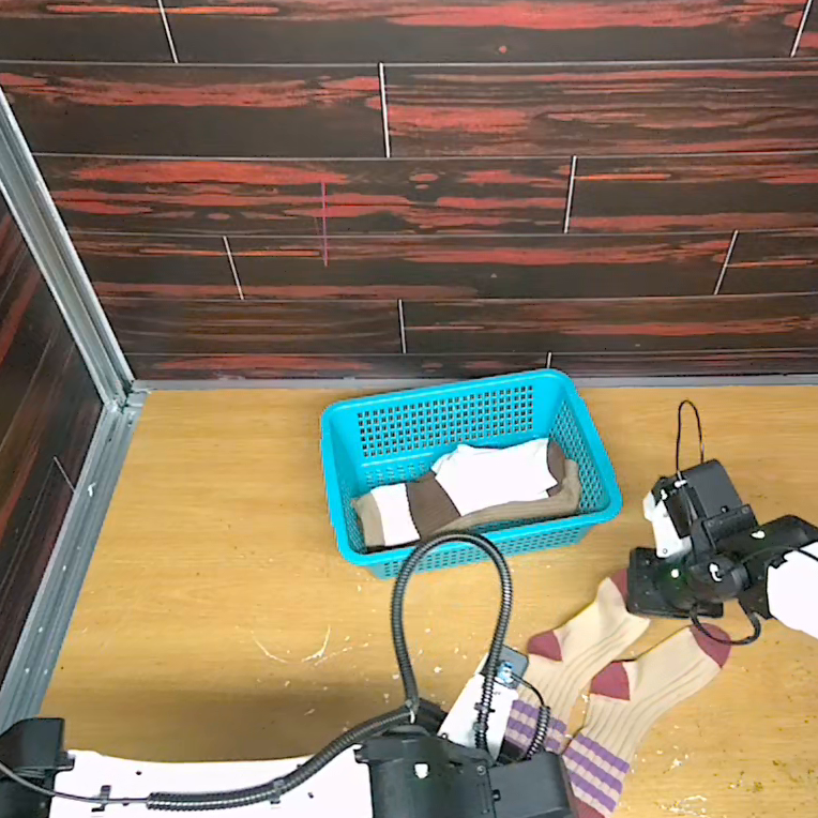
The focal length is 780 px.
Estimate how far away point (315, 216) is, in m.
1.010
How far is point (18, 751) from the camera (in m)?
0.434
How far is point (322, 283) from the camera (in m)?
1.084
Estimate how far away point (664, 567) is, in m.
0.784
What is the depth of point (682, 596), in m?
0.761
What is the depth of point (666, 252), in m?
1.057
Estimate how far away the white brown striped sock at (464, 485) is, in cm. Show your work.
Real size ≈ 24.9 cm
Opposite edges: (374, 518), (553, 452)
Apparent size = √((553 - 374)² + (518 - 452)²) = 191 px
Depth = focal length × real size / apparent size = 780 × 24.9 / 191 = 101.7 cm
